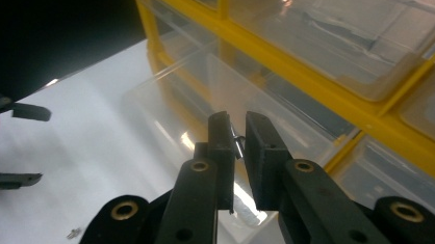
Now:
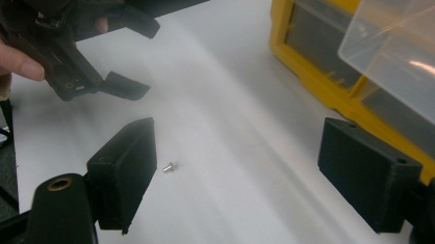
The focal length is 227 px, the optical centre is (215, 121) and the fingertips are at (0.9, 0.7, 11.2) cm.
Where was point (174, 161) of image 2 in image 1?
[77, 227]
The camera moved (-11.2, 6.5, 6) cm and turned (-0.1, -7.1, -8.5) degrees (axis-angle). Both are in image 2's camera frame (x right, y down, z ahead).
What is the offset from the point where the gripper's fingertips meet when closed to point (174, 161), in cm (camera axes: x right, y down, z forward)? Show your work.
In image 1: (77, 227)
Lens distortion: small
Corrected for the turn = (77, 227) rotated by (0.1, 7.1, 8.5) degrees = (100, 201)
Shift in x = 100 - 174 = -74 px
Pixels from centre = 100 - 215 = -115 px
Depth = (focal length * move right - pixels from centre * move ahead) / shift = (227 * (-11.2) - (-115) * 6) / (-74) = (-2542.4 - (-690)) / (-74) = -1852.4 / (-74) = 25.0 cm
Right of the camera = (x - centre x) * depth / focal length = (174 - 215) * 25.0 / 227 = -4.5 cm
Down from the camera = (y - centre y) * depth / focal length = (161 - 121) * 25.0 / 227 = 4.4 cm
Offset = (right, down, depth) - fingertips = (-4.5, 4.4, 25.0) - (0.9, 0.7, 11.2) = (-5.4, 3.7, 13.8) cm
Is that point where the fingertips would close? no
